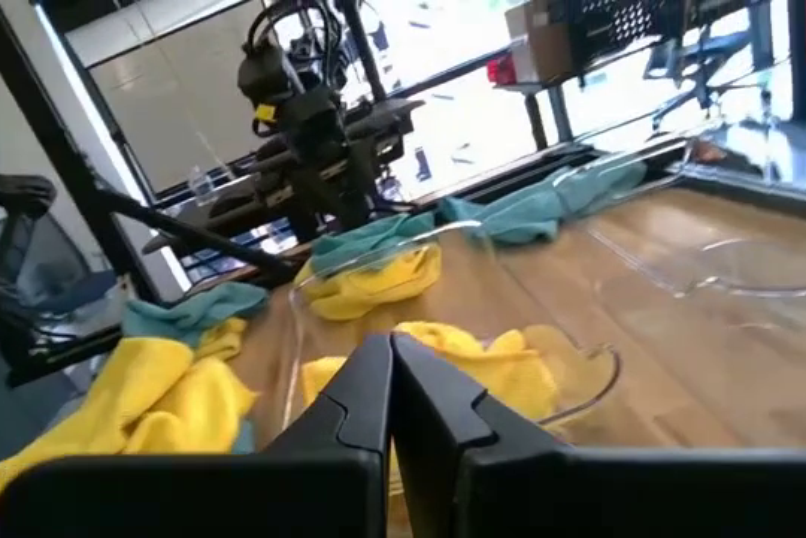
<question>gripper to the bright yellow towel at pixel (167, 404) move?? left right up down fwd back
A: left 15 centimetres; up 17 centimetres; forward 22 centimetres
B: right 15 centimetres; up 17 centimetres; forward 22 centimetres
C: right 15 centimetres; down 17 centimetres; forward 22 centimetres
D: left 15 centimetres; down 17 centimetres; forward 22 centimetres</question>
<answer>D</answer>
